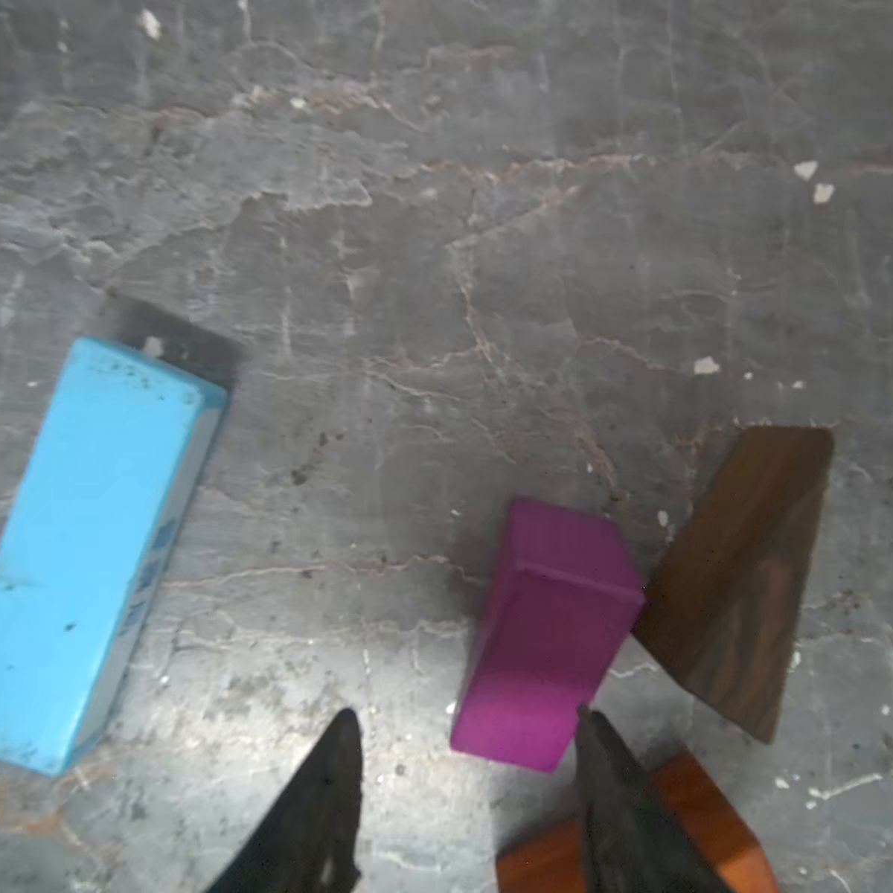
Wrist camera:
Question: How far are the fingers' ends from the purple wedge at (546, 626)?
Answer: approximately 0.023 metres

